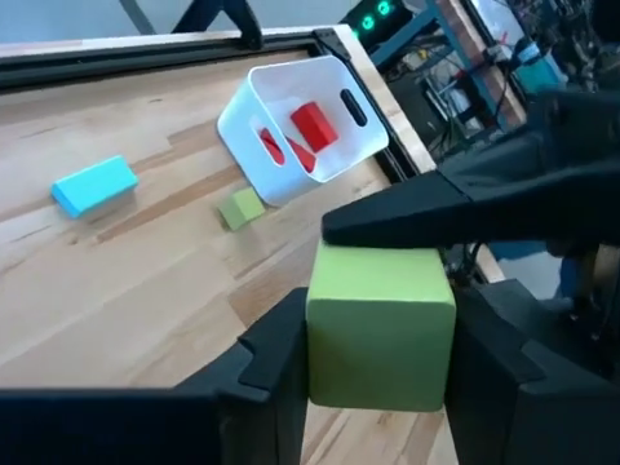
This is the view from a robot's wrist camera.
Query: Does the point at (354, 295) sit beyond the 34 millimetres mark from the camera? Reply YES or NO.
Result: YES
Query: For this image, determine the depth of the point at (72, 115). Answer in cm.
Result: 36.6 centimetres.
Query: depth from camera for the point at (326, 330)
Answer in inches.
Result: About 3.3 inches.
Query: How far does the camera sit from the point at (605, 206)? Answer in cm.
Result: Maybe 9.4 centimetres.
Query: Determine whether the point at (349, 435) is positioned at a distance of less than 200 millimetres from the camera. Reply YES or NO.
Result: NO
